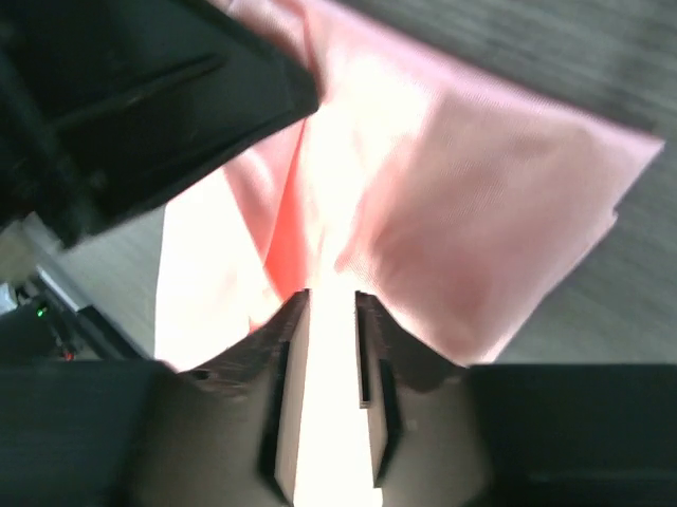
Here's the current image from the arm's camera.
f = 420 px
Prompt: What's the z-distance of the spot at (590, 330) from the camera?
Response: 11.8 centimeters from the camera.

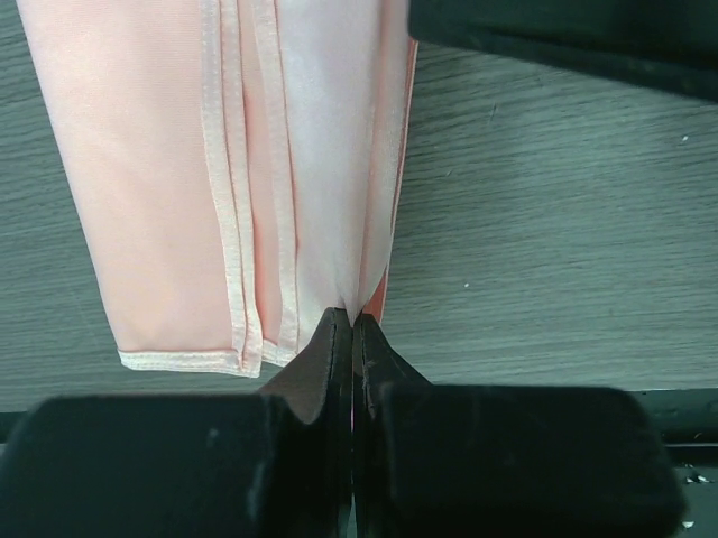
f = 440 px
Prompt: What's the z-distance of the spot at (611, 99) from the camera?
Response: 15.3 centimeters from the camera.

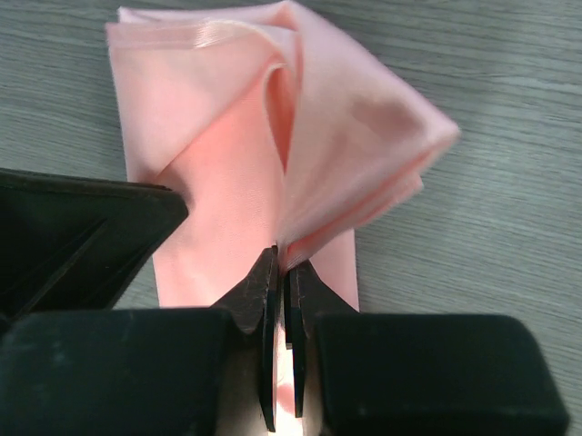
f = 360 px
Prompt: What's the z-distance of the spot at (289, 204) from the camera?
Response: 14.7 centimeters from the camera.

